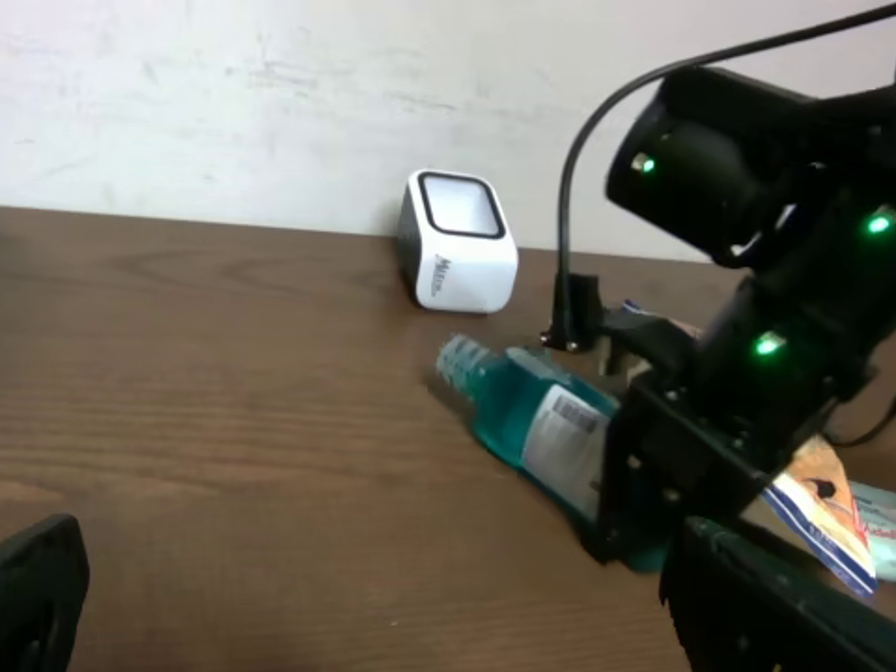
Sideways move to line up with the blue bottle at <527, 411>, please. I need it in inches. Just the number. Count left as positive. -3.6
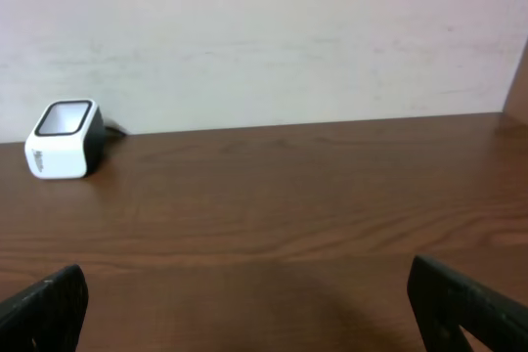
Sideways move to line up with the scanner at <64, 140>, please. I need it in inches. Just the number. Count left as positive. 10.1
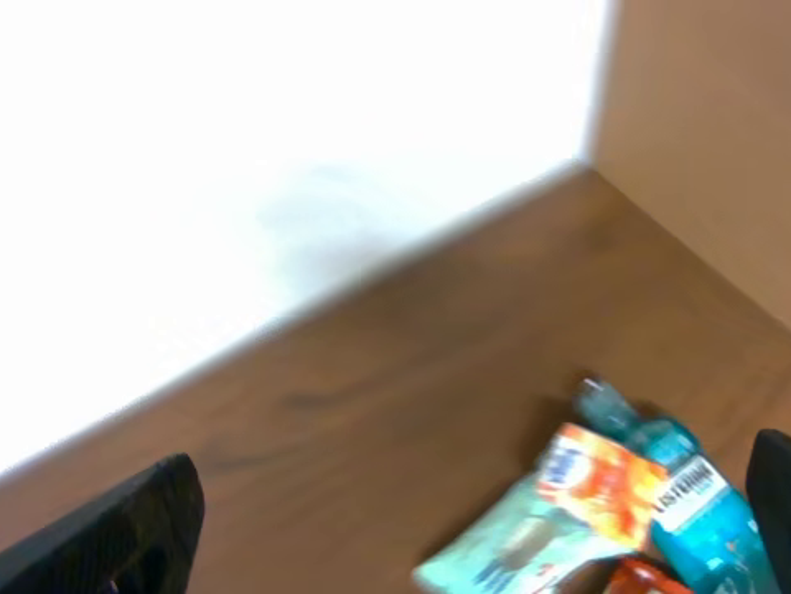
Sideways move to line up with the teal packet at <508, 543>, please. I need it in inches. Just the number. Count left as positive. -1.2
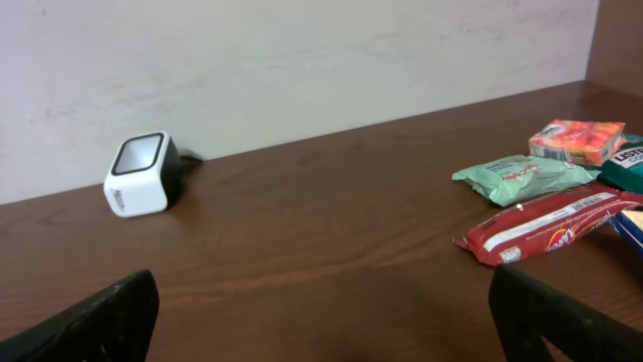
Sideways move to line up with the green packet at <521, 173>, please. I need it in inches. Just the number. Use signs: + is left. -8.6
